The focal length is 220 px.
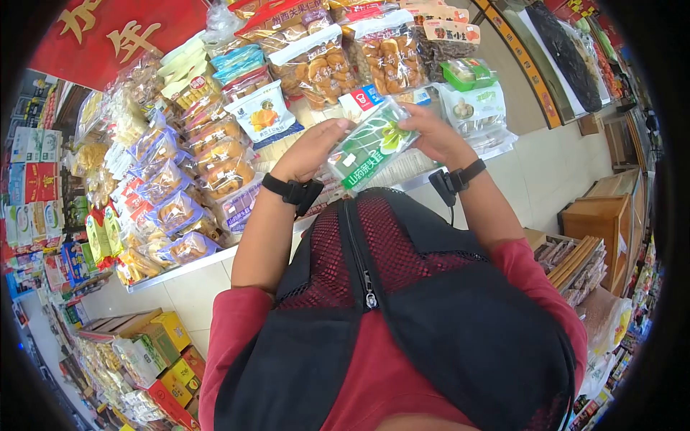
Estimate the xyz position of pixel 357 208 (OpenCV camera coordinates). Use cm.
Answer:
(3.7, -0.4, 32.3)

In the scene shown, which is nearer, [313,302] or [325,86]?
[313,302]

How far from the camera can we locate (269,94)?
466 mm

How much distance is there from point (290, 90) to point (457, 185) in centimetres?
47.7

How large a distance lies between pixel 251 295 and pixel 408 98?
1.848 feet

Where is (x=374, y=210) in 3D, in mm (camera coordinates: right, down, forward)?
(59, -2, 310)

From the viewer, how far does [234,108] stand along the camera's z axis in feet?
1.54

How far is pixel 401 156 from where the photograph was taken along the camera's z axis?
567 millimetres

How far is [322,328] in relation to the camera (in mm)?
180

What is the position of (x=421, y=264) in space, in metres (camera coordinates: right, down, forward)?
(0.092, 0.054, 0.210)

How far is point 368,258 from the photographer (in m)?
0.24

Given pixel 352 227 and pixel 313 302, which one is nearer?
pixel 313 302

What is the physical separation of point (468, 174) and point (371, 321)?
0.915 feet

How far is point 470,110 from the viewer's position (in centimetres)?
43.7

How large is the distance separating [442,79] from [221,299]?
2.354 ft

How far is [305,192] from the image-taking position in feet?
1.24

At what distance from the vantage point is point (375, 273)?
0.22 m

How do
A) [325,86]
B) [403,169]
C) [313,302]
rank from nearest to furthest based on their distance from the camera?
[313,302], [325,86], [403,169]

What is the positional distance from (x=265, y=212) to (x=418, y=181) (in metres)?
0.41

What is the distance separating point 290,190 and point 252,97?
0.31 m

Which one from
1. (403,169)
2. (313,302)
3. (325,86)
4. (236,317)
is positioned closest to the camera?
(313,302)

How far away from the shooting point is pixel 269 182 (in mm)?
333
